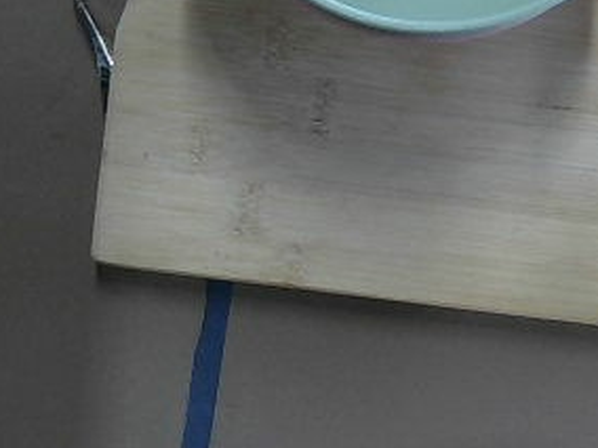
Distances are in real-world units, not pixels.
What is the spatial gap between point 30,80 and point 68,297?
76 mm

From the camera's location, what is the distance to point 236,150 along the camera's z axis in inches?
12.92

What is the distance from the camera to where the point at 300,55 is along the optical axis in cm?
32.6

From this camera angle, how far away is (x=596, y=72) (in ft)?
1.080

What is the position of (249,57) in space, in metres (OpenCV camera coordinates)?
(-0.017, -0.056, 0.326)

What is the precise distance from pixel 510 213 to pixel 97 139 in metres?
0.145

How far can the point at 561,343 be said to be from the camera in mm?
345

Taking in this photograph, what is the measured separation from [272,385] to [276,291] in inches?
1.32

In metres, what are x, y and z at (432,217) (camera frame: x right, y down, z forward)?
(0.046, -0.002, 0.332)

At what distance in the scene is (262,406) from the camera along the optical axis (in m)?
0.344

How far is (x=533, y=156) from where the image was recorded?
0.331m

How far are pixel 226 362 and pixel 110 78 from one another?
0.347ft

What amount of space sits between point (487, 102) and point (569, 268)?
6.4 centimetres

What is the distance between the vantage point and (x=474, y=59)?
1.076 feet

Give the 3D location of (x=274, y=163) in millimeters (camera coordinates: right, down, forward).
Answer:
(-8, -21, 329)

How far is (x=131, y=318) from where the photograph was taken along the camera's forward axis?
342 millimetres

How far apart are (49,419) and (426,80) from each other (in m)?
0.176

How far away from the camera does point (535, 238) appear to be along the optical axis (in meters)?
0.333
